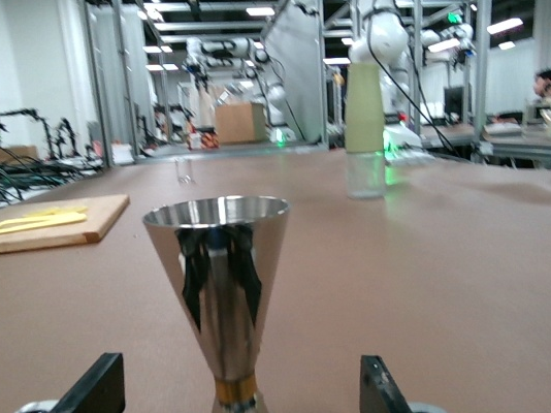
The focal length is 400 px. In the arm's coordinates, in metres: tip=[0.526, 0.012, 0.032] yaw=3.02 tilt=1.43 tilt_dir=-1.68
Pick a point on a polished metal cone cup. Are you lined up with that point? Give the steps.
Polished metal cone cup: pixel (218, 245)
Going straight down, the gripper lands at: (244, 361)
Error right in the image ≈ 0.000 m
Error up in the image ≈ -0.034 m (as if seen from straight overhead; perspective puts the point's pixel above the landing spot)
Image right, in the arm's axes = (cos(yaw), sin(yaw)) = (cos(3.02), sin(3.02)) = (-0.993, 0.121)
Image up, in the arm's axes = (-sin(yaw), cos(yaw)) = (-0.121, -0.993)
Move = error right × image right + error up × image up = 0.000 × (-0.993, 0.121) + (-0.034) × (-0.121, -0.993) = (0.004, 0.034) m
Target = tip + move = (0.526, 0.012) + (0.004, 0.034) = (0.530, 0.046) m
Distance to move = √(0.004² + 0.034²) = 0.034 m
Lined up (within 0.02 m)? 0.034 ≥ 0.02, so no
